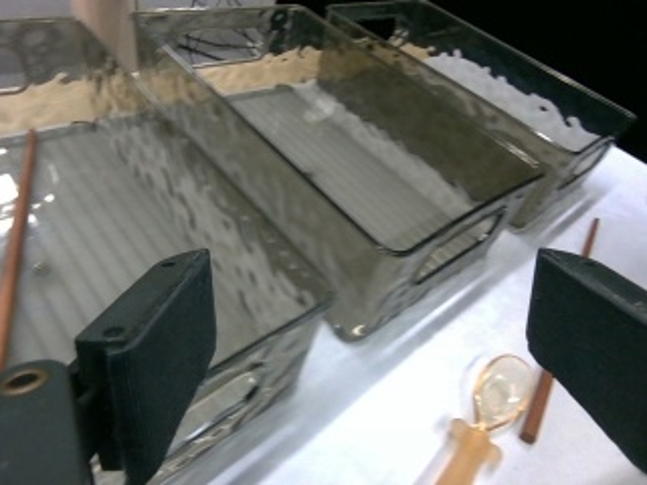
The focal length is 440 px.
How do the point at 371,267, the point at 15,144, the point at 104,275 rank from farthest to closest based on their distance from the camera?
the point at 15,144 > the point at 104,275 > the point at 371,267

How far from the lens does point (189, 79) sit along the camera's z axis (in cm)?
26.9

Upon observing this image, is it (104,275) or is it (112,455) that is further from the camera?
(104,275)

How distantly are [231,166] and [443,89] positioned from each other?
0.187 m

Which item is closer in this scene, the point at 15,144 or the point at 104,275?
the point at 104,275

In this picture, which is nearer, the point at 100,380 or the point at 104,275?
the point at 100,380

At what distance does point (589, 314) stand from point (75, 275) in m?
0.240

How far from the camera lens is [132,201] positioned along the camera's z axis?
283mm

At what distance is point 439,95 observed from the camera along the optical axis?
0.316 metres

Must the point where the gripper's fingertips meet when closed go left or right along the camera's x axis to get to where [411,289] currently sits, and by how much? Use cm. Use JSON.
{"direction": "right", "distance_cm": 3.6}

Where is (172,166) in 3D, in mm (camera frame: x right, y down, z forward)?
(-84, -42, 247)

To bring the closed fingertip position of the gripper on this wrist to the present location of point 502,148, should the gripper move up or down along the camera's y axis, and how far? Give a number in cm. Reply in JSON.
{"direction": "up", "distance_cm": 7.1}

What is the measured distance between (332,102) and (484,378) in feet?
0.899

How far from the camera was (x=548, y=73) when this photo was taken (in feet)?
1.385

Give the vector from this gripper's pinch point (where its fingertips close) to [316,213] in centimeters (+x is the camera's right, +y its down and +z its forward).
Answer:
(-1.7, -2.2, 10.5)

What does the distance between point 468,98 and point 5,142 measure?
0.329m

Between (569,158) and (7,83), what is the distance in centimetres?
37.6

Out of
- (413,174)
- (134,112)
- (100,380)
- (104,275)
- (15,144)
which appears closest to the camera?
(100,380)

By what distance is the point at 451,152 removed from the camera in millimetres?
322

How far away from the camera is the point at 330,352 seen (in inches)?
9.38

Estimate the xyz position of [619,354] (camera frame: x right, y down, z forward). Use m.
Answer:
(0.050, 0.019, 0.073)

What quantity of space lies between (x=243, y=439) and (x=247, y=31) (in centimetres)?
32.2

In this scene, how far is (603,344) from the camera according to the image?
2.98 inches

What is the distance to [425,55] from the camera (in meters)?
0.512

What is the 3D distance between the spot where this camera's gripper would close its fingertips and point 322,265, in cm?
11.9

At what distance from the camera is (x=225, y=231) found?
0.224 m

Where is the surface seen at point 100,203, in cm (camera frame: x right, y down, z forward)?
(-13.9, -2.5, 27.6)
